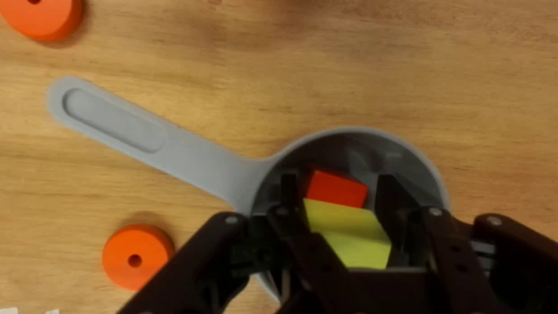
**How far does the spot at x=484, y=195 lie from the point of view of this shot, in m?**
0.203

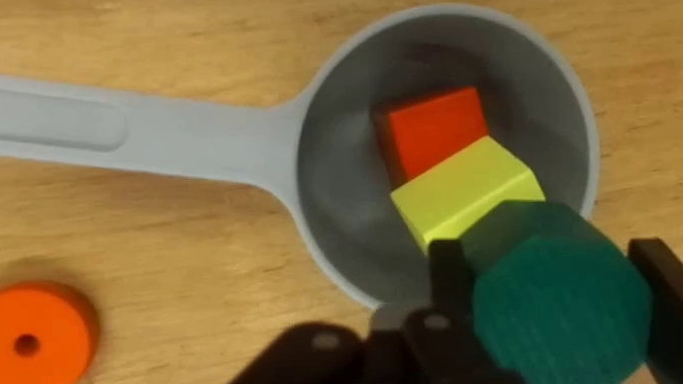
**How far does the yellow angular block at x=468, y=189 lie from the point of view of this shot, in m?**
0.197

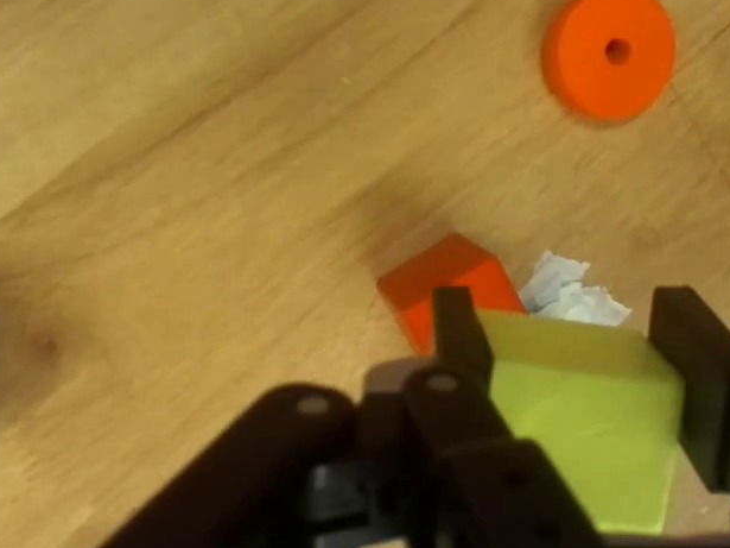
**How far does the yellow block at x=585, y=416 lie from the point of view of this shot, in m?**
0.148

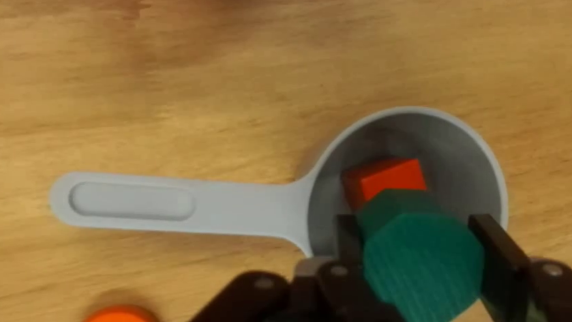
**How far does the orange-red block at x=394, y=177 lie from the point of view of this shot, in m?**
0.212

